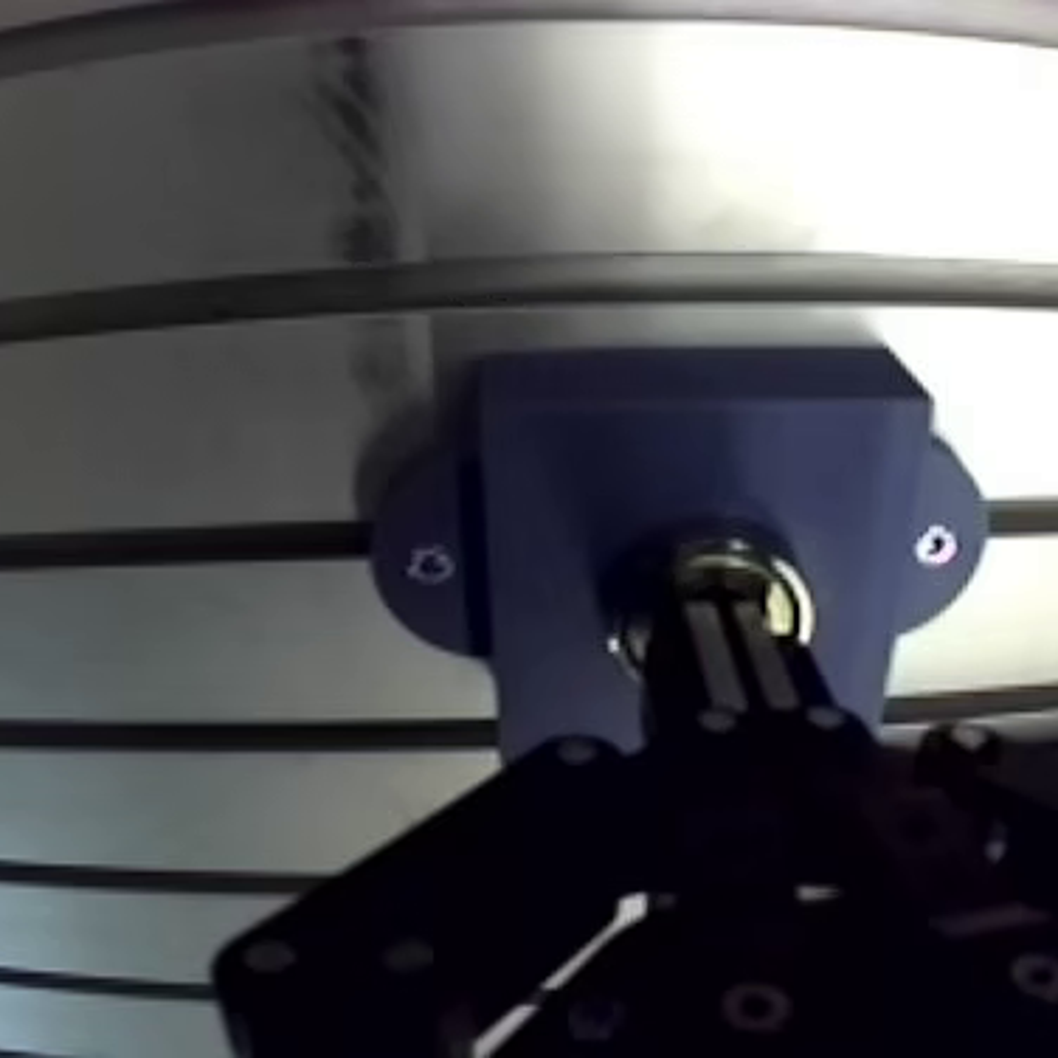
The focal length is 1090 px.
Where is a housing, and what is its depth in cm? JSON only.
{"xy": [693, 451], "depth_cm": 17.2}
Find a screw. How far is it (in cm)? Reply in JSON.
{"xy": [429, 558], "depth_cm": 19.9}
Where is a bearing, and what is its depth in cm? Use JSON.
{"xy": [687, 564], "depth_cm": 17.5}
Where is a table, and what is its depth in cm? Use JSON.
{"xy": [18, 367], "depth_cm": 18.7}
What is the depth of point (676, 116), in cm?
16.7
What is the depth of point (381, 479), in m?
0.200
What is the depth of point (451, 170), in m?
0.171
